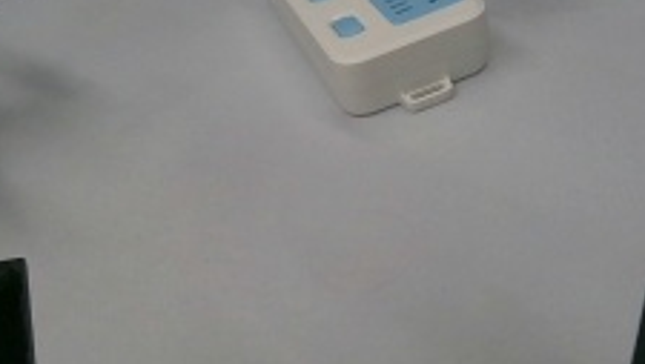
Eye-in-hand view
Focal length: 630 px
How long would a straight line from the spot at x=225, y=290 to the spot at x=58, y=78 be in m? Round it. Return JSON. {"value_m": 0.23}
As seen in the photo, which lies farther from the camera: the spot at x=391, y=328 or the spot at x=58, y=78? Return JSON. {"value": "spot at x=58, y=78"}
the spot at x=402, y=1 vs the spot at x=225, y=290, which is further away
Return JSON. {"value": "spot at x=402, y=1"}
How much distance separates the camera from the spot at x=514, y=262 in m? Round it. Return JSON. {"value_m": 0.21}
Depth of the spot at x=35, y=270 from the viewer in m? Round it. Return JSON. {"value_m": 0.26}
